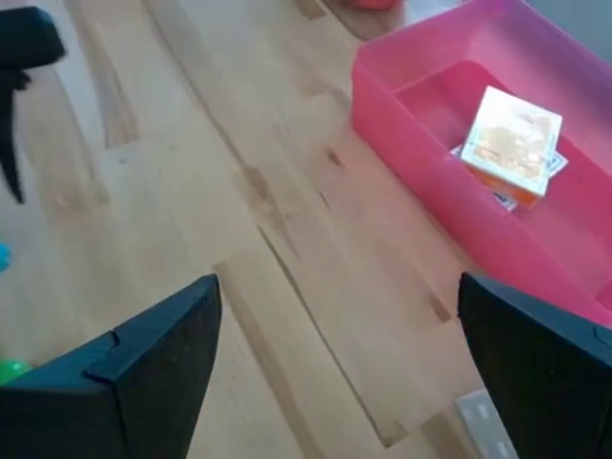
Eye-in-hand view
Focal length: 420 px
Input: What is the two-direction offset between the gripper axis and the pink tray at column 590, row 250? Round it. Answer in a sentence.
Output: Move 21 centimetres right and 8 centimetres down.
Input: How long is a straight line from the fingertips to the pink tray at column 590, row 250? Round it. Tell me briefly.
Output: roughly 30 centimetres
